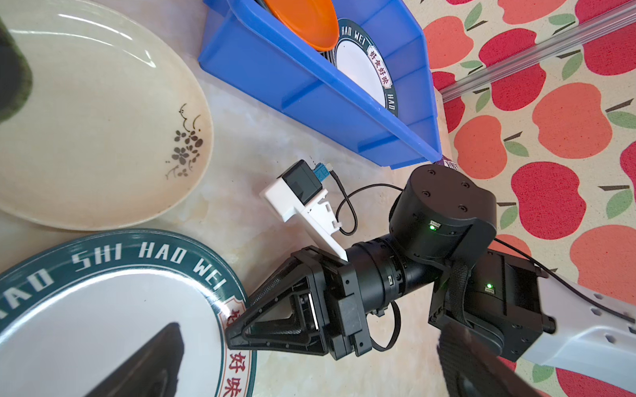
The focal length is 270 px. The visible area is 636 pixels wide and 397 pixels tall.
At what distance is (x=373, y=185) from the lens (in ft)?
1.447

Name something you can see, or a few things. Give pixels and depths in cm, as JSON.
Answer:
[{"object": "cream plate", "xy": [74, 115], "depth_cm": 17.1}]

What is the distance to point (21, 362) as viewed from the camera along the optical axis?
0.141 m

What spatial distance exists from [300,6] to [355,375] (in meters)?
0.442

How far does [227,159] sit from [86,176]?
0.108 meters

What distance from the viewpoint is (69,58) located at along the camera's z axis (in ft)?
0.561

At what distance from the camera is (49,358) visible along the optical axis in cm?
14.9

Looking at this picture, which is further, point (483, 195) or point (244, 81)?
point (244, 81)

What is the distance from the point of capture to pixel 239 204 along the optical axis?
0.257 meters

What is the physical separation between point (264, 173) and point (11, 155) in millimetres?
181

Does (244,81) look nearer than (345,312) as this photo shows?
No

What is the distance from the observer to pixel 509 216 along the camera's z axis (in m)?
0.736

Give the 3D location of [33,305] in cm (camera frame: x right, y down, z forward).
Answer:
(-15.5, 5.4, 14.4)

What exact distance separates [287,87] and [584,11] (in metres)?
0.824

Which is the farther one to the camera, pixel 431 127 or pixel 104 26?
pixel 431 127

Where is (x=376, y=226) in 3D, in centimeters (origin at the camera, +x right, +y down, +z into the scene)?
(9.3, 4.0, 42.7)

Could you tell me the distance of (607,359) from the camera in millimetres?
211

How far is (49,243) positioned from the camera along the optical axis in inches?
6.24
